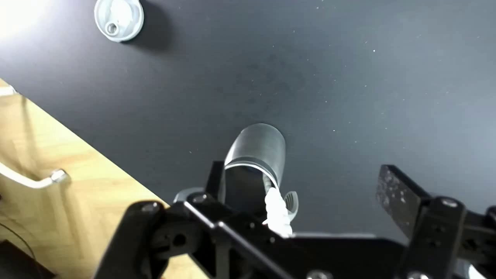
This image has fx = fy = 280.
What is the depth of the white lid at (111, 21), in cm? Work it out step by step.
Physical span ≈ 8.3 cm
Opposite edges: (95, 21), (143, 21)
Span in pixels = 143 - 95 = 48 px
Distance from the camera = focal length * physical span / span in pixels = 280 * 8.3 / 48 = 48.4 cm
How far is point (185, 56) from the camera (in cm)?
52.6
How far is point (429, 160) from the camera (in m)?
0.521
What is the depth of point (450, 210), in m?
0.110
